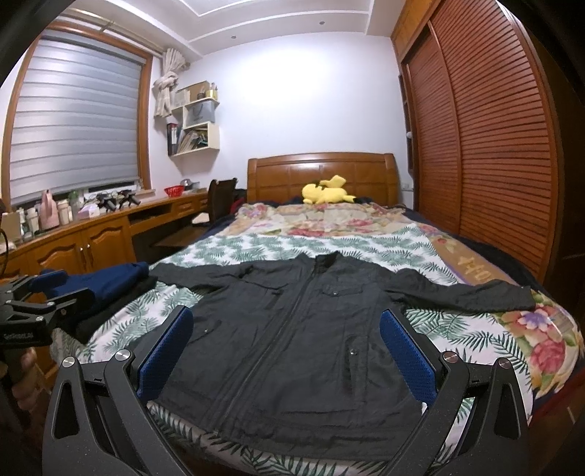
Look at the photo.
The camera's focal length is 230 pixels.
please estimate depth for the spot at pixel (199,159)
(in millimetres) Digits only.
2301
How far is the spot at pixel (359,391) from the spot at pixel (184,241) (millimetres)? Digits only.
1560
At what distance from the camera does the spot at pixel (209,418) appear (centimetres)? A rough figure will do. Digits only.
22
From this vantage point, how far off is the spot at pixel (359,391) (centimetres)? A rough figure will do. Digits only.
25
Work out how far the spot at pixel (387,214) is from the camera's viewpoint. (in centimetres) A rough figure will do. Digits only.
156
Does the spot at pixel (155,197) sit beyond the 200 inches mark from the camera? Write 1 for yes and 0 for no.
0
